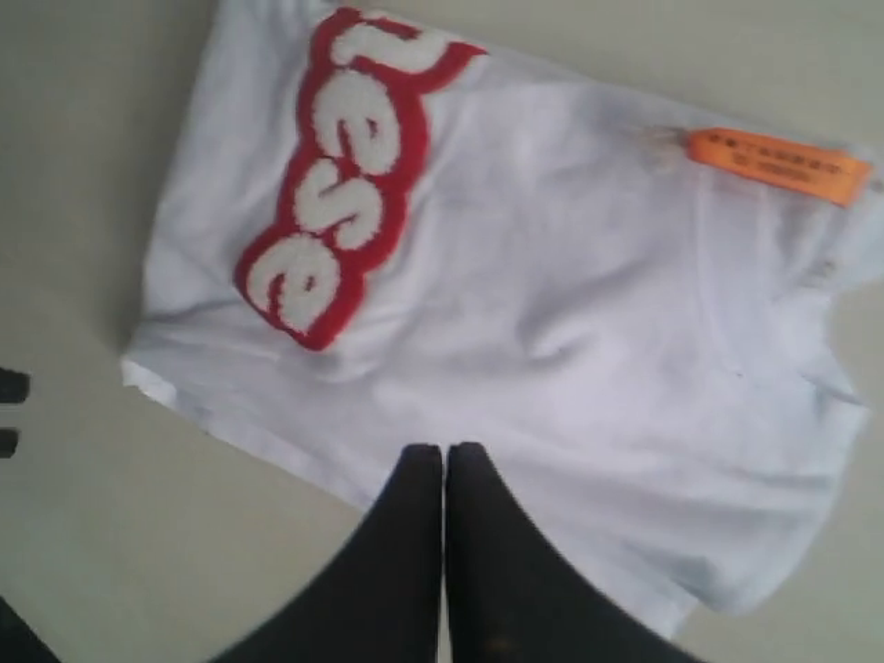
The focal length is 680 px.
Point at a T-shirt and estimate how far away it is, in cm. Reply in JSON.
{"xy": [580, 359], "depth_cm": 28.0}
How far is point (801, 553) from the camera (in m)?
0.266
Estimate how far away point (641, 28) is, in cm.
29.2
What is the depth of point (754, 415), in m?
0.273
